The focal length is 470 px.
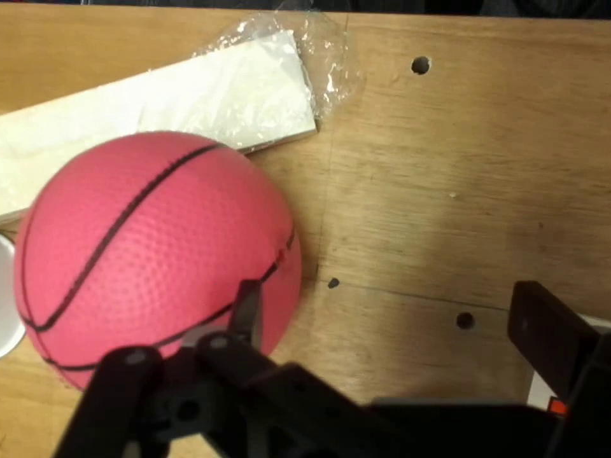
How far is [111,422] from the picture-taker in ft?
0.284

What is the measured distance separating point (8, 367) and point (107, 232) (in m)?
0.214

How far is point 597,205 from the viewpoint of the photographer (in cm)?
22.3

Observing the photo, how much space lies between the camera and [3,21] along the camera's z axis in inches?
11.49

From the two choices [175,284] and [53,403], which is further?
[53,403]

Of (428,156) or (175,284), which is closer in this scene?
(175,284)

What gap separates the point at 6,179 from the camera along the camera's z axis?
25.6 cm

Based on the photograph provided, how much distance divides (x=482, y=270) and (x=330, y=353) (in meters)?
0.091

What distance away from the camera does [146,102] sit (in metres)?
0.245

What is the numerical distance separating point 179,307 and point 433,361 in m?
0.144

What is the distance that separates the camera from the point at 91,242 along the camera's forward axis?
6.06 inches

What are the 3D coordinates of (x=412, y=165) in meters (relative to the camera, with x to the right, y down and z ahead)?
(0.055, -0.033, 0.241)

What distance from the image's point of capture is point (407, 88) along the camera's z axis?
0.788ft

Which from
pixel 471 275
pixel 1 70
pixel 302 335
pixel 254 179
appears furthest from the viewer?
pixel 1 70

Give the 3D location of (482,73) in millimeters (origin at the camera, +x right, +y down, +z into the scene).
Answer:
(87, -77, 232)

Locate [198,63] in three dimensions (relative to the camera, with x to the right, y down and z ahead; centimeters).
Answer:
(-5.6, -8.6, 24.2)

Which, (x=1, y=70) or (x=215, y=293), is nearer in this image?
(x=215, y=293)

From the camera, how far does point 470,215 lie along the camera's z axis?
9.28 inches

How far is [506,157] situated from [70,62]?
10.07 inches

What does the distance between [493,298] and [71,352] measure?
0.190 meters

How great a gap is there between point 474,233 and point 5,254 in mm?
277

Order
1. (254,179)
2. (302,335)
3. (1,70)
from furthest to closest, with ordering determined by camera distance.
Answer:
(1,70)
(302,335)
(254,179)

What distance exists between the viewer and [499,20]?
229mm
